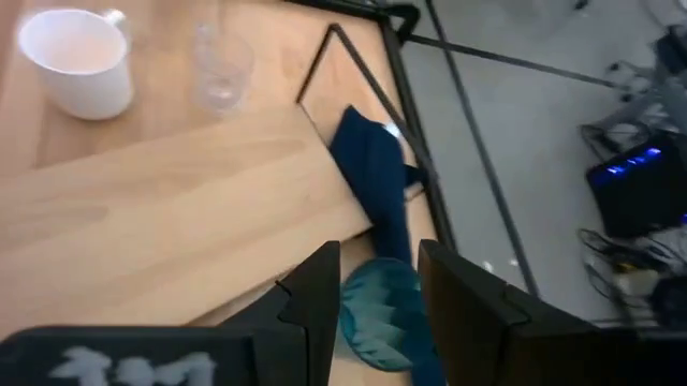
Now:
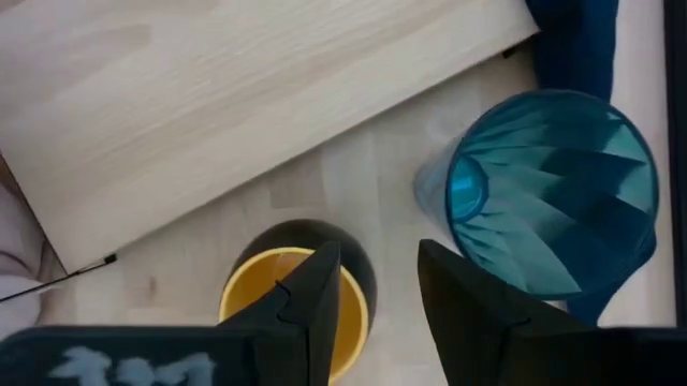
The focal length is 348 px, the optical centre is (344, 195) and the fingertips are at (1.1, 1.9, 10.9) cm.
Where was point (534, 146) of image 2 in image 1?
[378, 290]
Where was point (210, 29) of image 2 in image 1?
[162, 211]
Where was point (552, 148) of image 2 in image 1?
[388, 290]
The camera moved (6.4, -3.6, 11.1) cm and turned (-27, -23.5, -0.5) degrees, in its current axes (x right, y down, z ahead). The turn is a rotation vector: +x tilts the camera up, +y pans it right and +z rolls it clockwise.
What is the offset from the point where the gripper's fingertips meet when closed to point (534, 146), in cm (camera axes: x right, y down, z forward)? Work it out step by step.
In image 1: (378, 290)
Lens distortion: small
Corrected for the turn = (378, 290) rotated by (27, 23.5, 0.5) degrees = (538, 123)
Shift in y = 123 - 146 = -23 px
Pixels from centre = 123 - 195 = -72 px
Depth = (focal length * move down - pixels from centre * move ahead) / shift = (348 * (-3.6) - (-72) * 11.1) / (-23) = (-1252.8 - (-799.2)) / (-23) = -453.6 / (-23) = 19.7 cm
Right of the camera = (x - centre x) * depth / focal length = (534 - 344) * 19.7 / 348 = 10.8 cm
Down from the camera = (y - centre y) * depth / focal length = (146 - 195) * 19.7 / 348 = -2.8 cm
From the fingertips = (right, down, depth) - fingertips = (10.8, -2.8, 19.7) - (1.1, 1.9, 10.9) = (9.7, -4.7, 8.8) cm
Would the fingertips close on that exact spot? no
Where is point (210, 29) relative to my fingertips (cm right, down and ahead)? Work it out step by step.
In image 1: (162, 211)
Lens distortion: small
Corrected for the turn = (162, 211) rotated by (27, 23.5, 0.5) degrees = (313, 43)
Shift in x = 313 - 210 = 103 px
Pixels from centre = 313 - 344 = -31 px
Depth = (focal length * move right - pixels from centre * move ahead) / shift = (348 * 6.4 - (-31) * 11.1) / 103 = (2227.2 - (-344.1)) / 103 = 2571.3 / 103 = 25.0 cm
Right of the camera = (x - centre x) * depth / focal length = (210 - 344) * 25.0 / 348 = -9.6 cm
Down from the camera = (y - centre y) * depth / focal length = (29 - 195) * 25.0 / 348 = -11.9 cm
From the fingertips = (right, down, depth) - fingertips = (-9.6, -11.9, 25.0) - (1.1, 1.9, 10.9) = (-10.7, -13.8, 14.1) cm
Would the fingertips close on that exact spot? no
